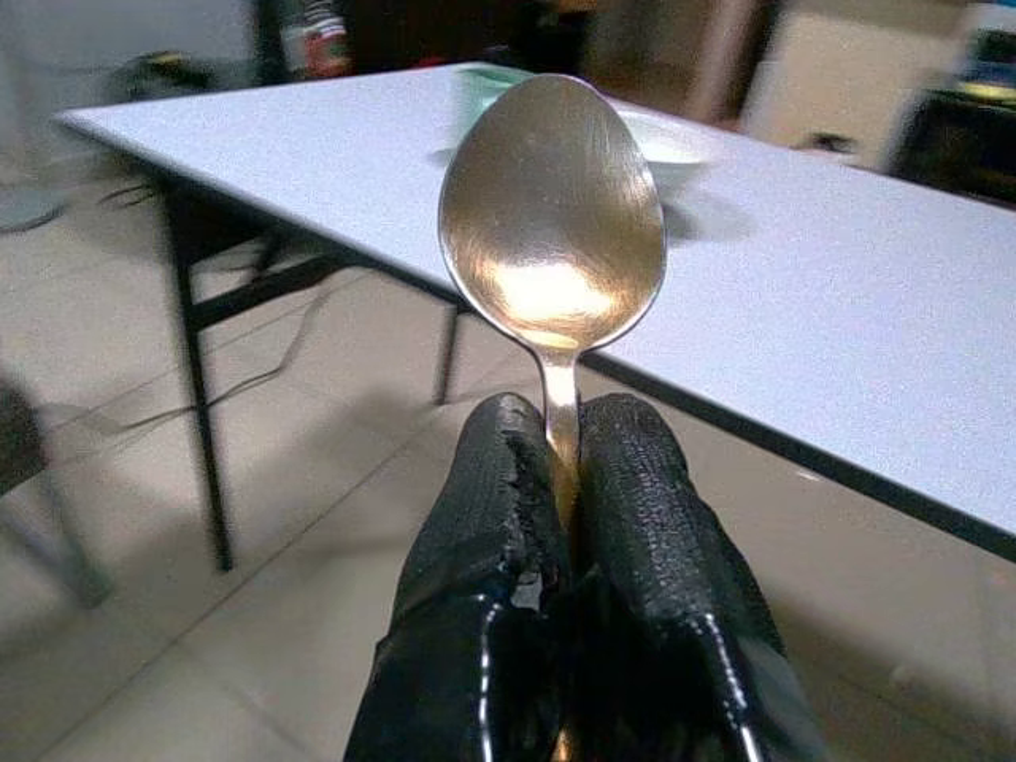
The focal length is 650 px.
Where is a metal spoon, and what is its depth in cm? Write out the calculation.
Position in the image: (553, 223)
Edge pixels: (495, 326), (666, 249)
Apparent span = sqrt((666 - 495)^2 + (326 - 249)^2) = 188 px
Actual span ≈ 3.7 cm
Distance = focal length * actual span / apparent span = 650 * 3.7 / 188 = 12.8 cm
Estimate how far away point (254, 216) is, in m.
0.470
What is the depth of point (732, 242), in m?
0.526
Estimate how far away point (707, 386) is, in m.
0.342
